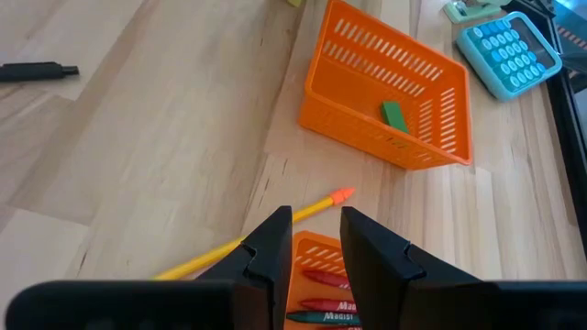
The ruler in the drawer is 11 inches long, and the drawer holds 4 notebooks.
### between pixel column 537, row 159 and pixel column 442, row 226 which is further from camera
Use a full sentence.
Comparing pixel column 442, row 226 and pixel column 537, row 159, the more distant object is pixel column 537, row 159.

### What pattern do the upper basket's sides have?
Its sides have rows of small slots cut through them.

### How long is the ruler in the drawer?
11 inches

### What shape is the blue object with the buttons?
A rectangle with rounded corners

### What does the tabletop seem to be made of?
It seems to be made of wood, or a wood-look laminate.

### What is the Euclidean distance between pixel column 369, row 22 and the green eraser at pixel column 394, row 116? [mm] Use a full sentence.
Pixel column 369, row 22 and the green eraser at pixel column 394, row 116 are 93 mm apart.

